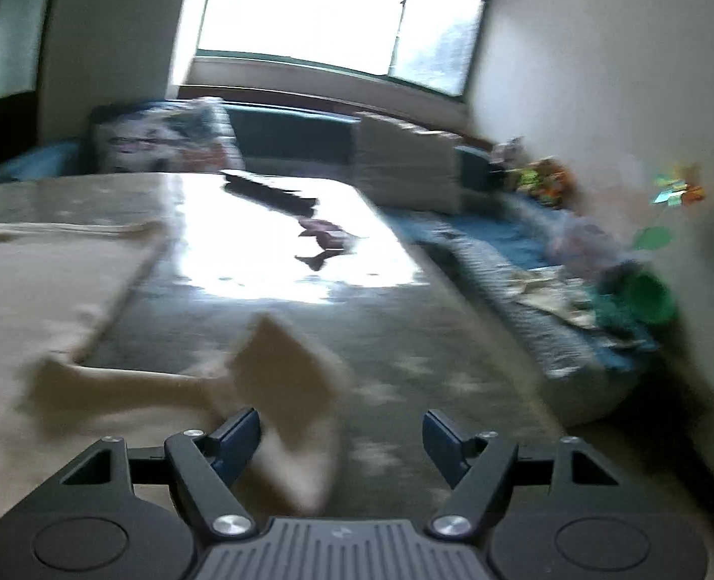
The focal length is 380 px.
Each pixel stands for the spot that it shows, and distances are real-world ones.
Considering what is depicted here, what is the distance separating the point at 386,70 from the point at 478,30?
0.90m

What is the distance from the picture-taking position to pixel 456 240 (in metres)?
1.54

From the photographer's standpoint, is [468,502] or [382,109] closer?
[468,502]

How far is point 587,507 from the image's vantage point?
51 mm

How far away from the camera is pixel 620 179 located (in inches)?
57.14

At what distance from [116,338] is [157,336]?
0.03 meters

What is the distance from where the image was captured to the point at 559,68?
68.52 inches

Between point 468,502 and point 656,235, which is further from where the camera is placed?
point 656,235

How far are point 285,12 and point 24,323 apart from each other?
8.941 feet

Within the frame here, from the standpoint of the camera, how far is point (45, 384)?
135 mm

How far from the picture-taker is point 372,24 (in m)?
2.25

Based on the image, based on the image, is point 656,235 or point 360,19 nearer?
point 656,235

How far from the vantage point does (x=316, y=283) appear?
0.31m

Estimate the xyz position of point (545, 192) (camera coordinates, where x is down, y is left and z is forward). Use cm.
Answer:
(-56.2, -104.7, 186.0)

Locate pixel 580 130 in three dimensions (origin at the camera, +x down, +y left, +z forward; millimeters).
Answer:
(-908, -1229, 1672)

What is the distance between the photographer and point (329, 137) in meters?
1.79

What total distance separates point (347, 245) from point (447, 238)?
48.72 inches

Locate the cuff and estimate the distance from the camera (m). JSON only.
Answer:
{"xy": [281, 370], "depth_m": 0.165}
